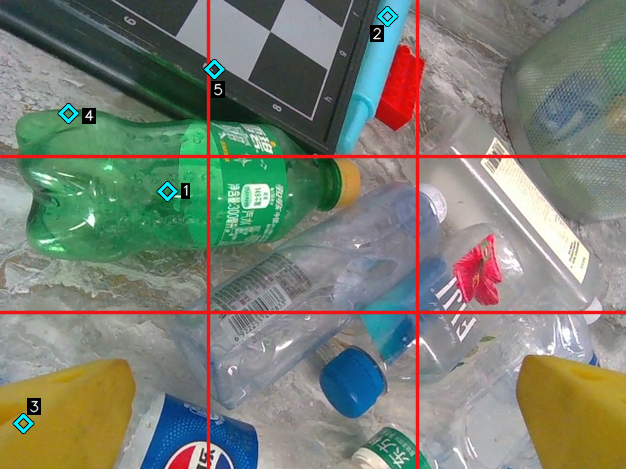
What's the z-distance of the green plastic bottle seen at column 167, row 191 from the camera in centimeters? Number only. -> 15.0
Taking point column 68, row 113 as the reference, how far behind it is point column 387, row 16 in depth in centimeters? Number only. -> 14.6
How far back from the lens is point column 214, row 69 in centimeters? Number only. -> 19.4
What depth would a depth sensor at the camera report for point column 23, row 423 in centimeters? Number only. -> 6.3
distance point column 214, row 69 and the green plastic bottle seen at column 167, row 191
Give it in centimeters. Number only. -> 8.0
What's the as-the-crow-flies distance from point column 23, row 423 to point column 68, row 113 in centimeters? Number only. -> 12.0
